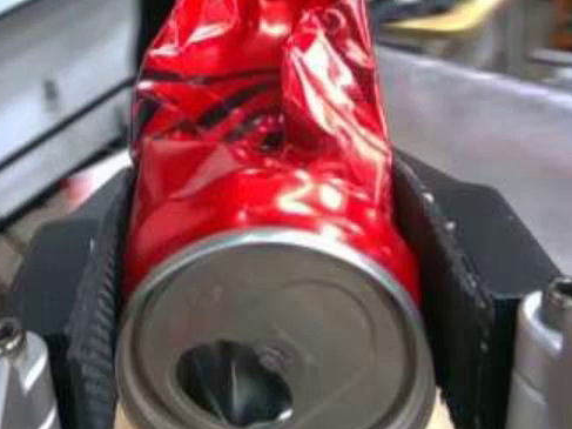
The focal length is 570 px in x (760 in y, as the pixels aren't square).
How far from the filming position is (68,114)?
2743mm

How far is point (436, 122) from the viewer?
0.333 m

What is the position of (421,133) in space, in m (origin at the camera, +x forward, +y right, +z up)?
(0.341, 0.077, 0.035)

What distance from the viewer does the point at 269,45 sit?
128mm

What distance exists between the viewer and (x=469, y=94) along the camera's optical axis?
316 mm

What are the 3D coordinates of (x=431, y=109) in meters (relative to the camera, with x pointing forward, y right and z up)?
(0.334, 0.081, 0.045)

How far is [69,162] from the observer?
109.28 inches

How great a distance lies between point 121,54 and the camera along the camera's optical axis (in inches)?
114.32

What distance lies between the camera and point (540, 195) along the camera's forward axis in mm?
295

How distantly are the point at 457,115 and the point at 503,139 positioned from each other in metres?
0.026

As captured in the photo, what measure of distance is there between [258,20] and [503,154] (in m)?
0.211

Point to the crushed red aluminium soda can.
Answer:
[269,175]

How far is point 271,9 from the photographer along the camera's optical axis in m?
0.131
